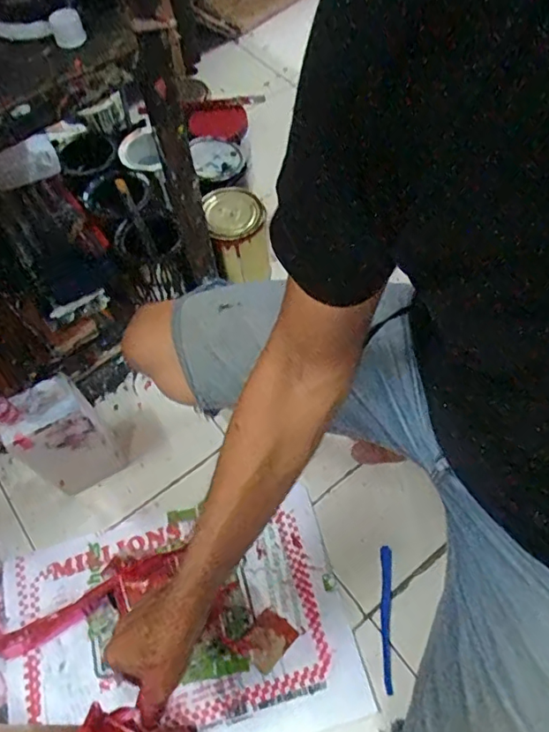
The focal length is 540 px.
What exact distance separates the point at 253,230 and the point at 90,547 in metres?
0.501

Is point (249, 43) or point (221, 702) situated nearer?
point (221, 702)

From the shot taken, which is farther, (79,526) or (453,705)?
(79,526)

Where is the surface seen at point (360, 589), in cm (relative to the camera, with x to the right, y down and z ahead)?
(11.0, 28.6, 68.4)

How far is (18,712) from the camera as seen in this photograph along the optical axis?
0.634 metres

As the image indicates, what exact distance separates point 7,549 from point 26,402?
24.8cm

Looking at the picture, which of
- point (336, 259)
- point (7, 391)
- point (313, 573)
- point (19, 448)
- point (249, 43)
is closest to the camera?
point (336, 259)

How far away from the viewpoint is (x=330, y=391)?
1.451 ft

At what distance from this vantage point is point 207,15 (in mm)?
1196

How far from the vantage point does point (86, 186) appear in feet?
2.774

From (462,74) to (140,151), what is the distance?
0.687 meters

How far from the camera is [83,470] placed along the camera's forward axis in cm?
72.9

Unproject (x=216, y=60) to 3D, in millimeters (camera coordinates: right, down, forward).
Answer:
(-129, -681, 1193)

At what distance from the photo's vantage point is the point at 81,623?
671 mm

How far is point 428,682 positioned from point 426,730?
3.8cm

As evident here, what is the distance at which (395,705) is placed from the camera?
616 mm

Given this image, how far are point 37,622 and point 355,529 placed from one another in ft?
1.390

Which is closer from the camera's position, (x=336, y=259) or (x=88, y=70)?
(x=336, y=259)

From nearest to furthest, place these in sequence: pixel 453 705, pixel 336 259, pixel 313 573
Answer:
pixel 336 259, pixel 453 705, pixel 313 573

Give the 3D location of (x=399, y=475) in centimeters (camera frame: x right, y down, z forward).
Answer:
(17.3, 15.2, 74.3)

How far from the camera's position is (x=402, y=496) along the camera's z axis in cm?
73.2

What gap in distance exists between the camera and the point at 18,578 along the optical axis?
2.308 ft

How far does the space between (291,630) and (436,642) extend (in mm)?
215
